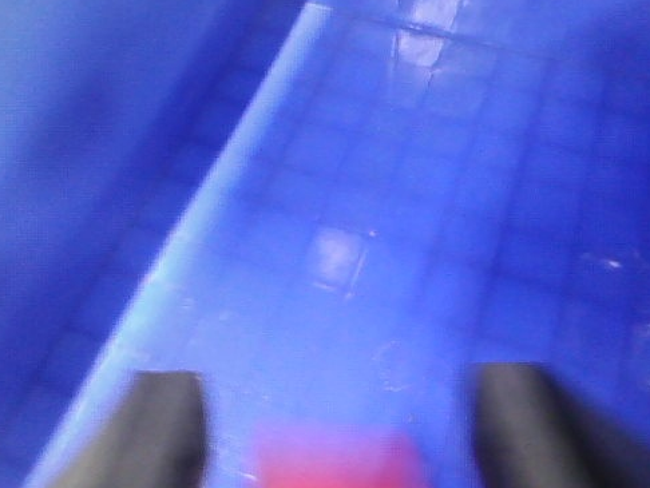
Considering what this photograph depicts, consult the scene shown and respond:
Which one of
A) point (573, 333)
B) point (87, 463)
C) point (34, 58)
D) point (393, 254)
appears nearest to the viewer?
point (87, 463)

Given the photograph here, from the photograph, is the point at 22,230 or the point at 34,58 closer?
the point at 34,58

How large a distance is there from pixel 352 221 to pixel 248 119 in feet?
0.308

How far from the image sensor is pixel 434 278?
0.332 metres

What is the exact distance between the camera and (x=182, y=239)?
1.134 feet

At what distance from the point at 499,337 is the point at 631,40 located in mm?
198

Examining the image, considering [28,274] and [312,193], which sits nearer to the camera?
[28,274]

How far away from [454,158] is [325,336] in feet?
0.427

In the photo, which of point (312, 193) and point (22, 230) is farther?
point (312, 193)

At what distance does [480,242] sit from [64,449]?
222 millimetres

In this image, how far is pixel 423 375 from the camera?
0.306m

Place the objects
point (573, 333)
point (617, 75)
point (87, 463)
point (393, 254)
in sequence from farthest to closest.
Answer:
1. point (617, 75)
2. point (393, 254)
3. point (573, 333)
4. point (87, 463)

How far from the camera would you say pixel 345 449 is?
288 mm

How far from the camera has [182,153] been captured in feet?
1.219

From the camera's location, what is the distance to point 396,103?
396 mm

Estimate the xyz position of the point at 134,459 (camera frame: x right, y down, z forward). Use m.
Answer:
(-0.025, 0.029, 0.089)

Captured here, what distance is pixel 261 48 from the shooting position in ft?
1.361

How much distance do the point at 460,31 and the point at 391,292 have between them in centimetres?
18.7

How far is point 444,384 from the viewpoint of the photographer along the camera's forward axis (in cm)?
30.3

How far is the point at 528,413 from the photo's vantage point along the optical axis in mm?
96

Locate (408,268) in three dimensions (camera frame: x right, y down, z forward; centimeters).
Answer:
(4.2, 1.2, 33.6)

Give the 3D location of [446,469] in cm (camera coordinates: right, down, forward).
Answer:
(5.1, 9.6, 28.4)

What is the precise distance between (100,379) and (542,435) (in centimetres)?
25.4
